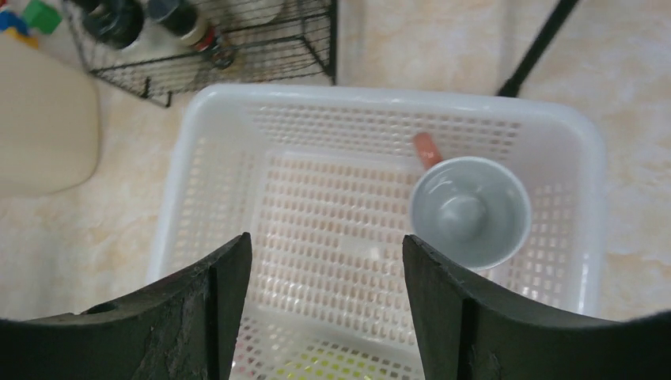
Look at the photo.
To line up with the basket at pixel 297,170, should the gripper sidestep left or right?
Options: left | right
left
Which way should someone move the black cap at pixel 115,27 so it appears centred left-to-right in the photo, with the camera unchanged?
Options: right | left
right
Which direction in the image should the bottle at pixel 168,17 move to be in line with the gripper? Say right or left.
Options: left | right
right
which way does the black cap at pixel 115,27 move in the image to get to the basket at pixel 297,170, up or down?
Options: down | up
down
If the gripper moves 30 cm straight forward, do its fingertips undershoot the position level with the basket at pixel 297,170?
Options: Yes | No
No
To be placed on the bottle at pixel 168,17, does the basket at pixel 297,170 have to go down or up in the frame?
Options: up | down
up
